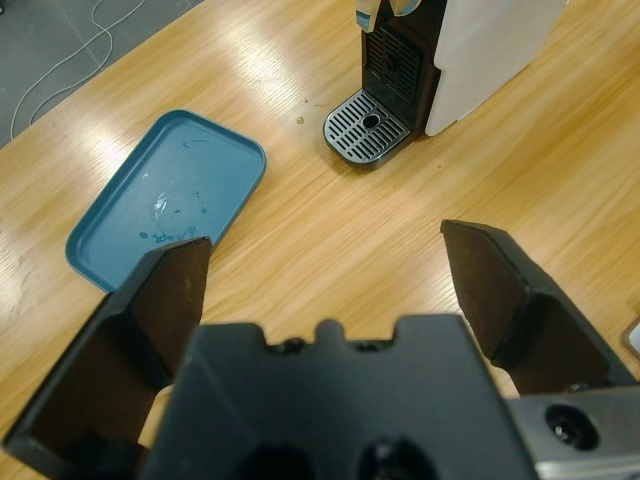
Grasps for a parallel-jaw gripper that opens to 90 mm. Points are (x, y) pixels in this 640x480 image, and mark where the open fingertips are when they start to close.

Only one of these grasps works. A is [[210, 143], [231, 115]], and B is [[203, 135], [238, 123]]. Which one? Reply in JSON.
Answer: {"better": "A", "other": "slips"}

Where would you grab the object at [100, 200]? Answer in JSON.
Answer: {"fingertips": [[112, 166], [139, 183]]}

